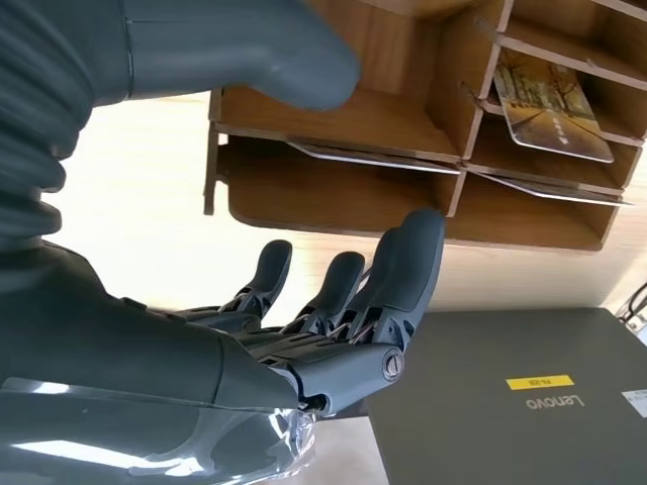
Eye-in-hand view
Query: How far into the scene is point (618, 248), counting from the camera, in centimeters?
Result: roughly 46.5 cm
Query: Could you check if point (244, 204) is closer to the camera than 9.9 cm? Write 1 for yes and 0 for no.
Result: 0
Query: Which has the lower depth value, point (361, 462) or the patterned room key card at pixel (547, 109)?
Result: the patterned room key card at pixel (547, 109)
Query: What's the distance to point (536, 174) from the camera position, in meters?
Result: roughly 0.198 m
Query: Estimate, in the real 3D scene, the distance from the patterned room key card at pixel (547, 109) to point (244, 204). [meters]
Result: roughly 0.138 m
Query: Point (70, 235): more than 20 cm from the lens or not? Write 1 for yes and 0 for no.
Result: 1
